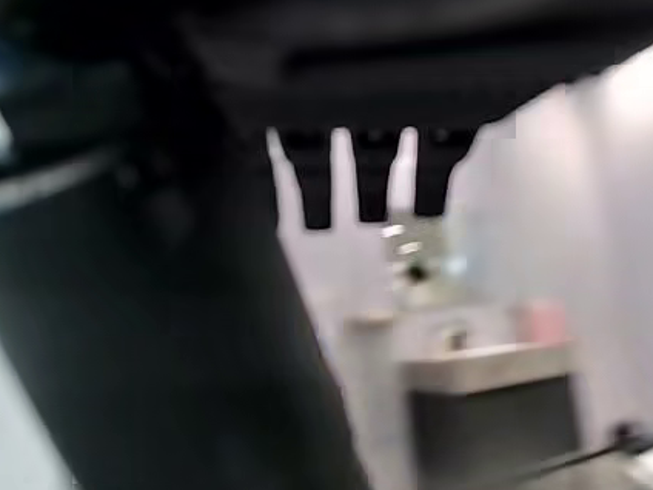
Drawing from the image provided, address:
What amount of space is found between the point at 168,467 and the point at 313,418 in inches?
0.86

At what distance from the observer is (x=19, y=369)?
0.068 metres

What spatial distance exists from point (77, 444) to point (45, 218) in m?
0.034

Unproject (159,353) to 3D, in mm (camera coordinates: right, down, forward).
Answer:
(-22, 15, 66)

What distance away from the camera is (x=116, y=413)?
0.225ft

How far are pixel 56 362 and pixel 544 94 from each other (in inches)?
3.12

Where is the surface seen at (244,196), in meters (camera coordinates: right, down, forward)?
(-0.011, -0.007, 0.065)

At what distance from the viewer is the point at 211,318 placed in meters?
0.066

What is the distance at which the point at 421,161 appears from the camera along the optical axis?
112mm

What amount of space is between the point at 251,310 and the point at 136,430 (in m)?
0.023

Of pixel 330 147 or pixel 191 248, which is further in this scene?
pixel 330 147

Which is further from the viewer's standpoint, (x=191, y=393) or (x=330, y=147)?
(x=330, y=147)

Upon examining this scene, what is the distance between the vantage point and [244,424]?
0.231ft

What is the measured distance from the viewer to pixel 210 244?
0.209 feet

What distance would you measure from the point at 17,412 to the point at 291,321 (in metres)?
0.331

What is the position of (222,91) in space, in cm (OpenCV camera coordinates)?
(-1.4, -2.0, 6.2)

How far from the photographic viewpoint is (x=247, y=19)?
53 millimetres

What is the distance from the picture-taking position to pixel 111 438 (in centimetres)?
7.0

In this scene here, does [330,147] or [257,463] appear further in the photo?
[330,147]

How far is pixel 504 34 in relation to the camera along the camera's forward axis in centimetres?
5.4

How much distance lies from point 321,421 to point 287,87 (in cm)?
5.2
